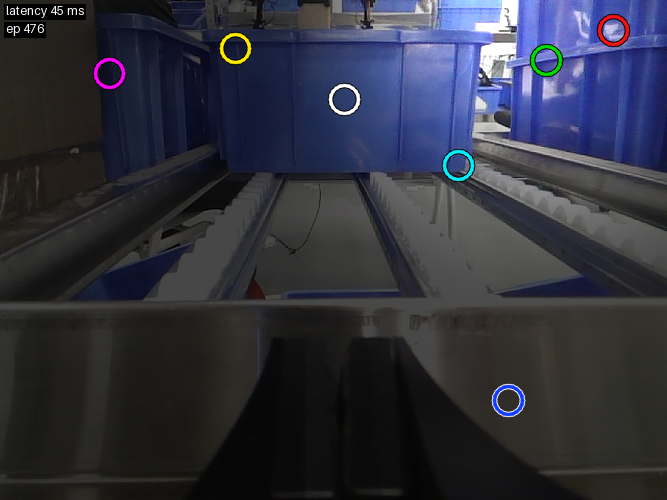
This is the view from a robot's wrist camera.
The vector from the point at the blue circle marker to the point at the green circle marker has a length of 75.5 centimeters.
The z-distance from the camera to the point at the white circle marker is 65.5 centimeters.
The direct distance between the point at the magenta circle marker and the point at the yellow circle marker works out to 15.2 centimeters.
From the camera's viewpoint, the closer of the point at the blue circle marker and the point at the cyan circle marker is the point at the blue circle marker.
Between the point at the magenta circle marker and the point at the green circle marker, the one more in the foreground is the point at the magenta circle marker.
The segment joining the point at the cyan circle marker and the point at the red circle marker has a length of 25.6 centimeters.
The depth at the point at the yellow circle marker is 63.4 centimeters.
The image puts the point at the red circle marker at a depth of 66.9 centimeters.
